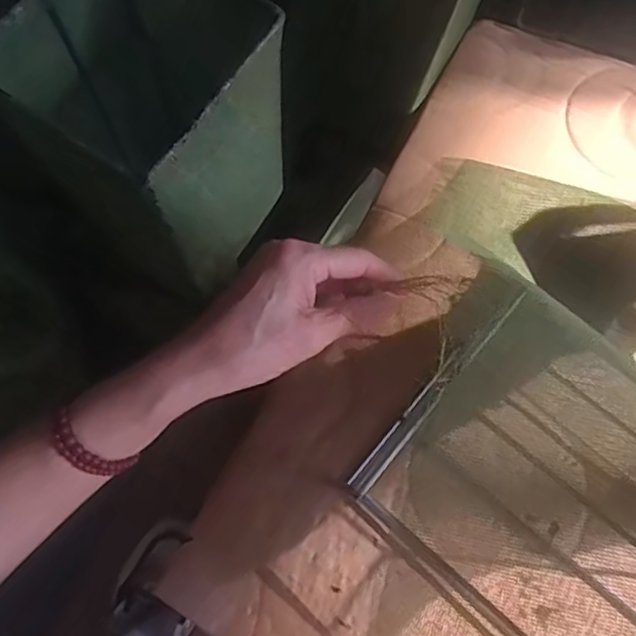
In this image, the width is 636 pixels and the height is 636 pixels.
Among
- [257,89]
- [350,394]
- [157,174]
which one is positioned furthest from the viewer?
[350,394]

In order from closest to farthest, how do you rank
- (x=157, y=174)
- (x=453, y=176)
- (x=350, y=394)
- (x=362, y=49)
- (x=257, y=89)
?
1. (x=157, y=174)
2. (x=257, y=89)
3. (x=350, y=394)
4. (x=453, y=176)
5. (x=362, y=49)

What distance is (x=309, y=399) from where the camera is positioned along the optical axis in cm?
44.1

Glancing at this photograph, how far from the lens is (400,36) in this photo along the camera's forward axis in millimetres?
543

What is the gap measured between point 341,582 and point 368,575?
18 millimetres

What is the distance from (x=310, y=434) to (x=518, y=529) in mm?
153

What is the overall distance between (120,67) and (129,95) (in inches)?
1.02

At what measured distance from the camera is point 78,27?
1.307 ft

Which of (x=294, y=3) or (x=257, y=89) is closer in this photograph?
(x=257, y=89)

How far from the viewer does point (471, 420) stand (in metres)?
0.43

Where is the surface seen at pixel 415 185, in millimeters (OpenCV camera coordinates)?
(79, -109, 494)

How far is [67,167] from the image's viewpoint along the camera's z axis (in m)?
0.46

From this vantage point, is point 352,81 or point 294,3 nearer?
point 294,3

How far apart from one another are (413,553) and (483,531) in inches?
1.97

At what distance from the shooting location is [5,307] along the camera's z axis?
48.6cm

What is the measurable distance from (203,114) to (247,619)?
321 mm

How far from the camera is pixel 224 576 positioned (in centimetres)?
40.7

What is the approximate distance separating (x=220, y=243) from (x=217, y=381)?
189 millimetres

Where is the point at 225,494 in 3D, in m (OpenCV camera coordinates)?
(-0.066, 0.124, 0.425)

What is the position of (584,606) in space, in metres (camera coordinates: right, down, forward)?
(0.170, 0.185, 0.406)

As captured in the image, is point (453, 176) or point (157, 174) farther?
point (453, 176)

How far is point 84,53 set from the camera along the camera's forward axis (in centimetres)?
41.5

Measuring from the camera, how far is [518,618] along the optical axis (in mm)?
406
